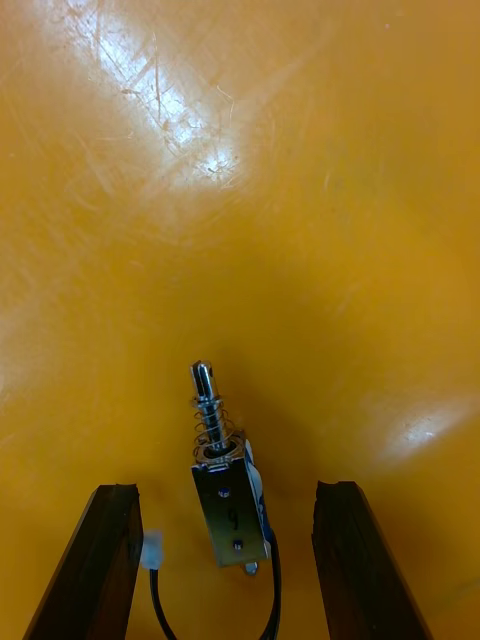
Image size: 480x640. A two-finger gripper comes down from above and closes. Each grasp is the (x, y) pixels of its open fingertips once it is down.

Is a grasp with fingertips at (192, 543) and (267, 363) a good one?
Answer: Yes

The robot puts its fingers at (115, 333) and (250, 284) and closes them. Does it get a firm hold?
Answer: No

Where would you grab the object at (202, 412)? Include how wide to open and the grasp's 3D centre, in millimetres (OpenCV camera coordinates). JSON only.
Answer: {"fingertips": [[160, 474], [297, 443]], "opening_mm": 39, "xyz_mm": [0, 41, 108]}

